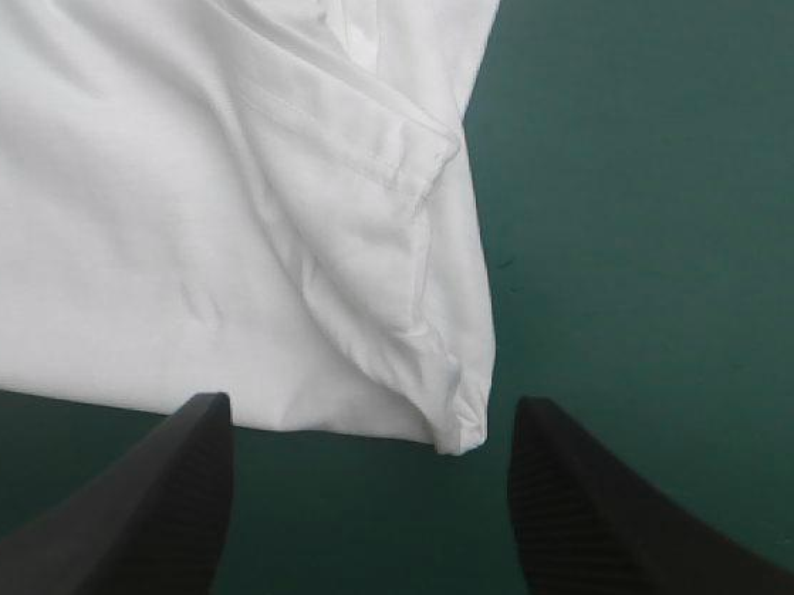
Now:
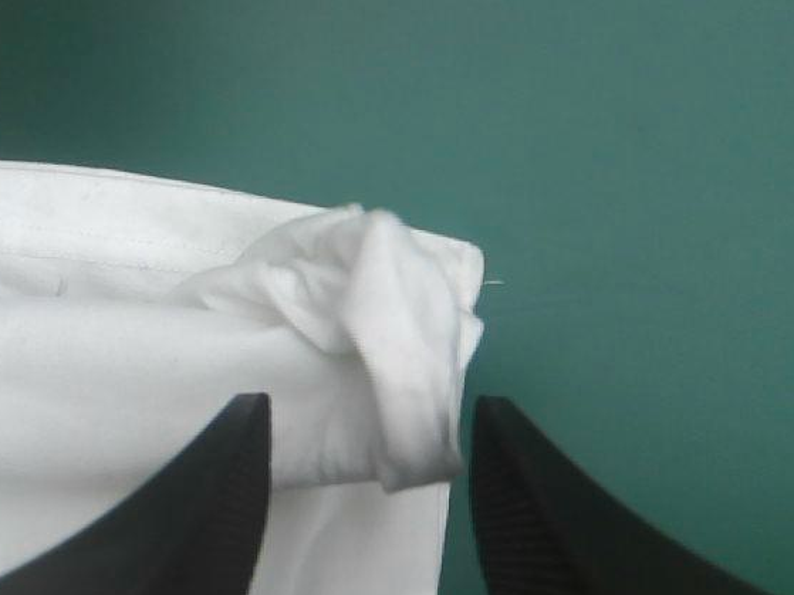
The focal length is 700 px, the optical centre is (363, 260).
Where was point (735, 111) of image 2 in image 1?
out of view
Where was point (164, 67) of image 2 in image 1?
out of view
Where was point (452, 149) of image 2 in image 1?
out of view
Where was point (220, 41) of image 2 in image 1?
out of view
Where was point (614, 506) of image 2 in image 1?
on the gripper
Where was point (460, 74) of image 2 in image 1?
out of view
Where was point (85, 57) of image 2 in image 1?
out of view
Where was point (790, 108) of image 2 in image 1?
out of view
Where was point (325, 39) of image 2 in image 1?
out of view
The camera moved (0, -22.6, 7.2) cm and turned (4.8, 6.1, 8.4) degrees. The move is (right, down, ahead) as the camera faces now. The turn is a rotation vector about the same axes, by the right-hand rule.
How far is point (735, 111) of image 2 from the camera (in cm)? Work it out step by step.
In image 1: out of view, so can't triangulate
Depth by eye ~ 19.4 cm
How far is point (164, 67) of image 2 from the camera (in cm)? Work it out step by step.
In image 1: out of view, so can't triangulate
Depth by eye ~ 19.3 cm
